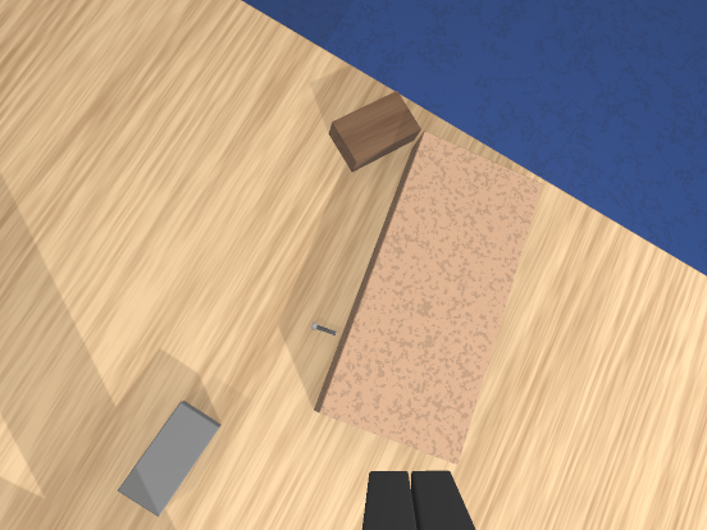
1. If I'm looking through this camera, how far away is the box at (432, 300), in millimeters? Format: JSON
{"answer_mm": 400}
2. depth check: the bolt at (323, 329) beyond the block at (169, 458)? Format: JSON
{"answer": true}
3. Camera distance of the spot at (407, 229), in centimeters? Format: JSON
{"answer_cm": 40.8}
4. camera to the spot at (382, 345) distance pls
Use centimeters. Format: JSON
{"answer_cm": 38.6}
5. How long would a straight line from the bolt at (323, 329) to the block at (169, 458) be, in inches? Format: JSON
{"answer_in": 5.6}
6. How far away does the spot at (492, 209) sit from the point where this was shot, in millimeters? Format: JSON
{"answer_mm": 425}
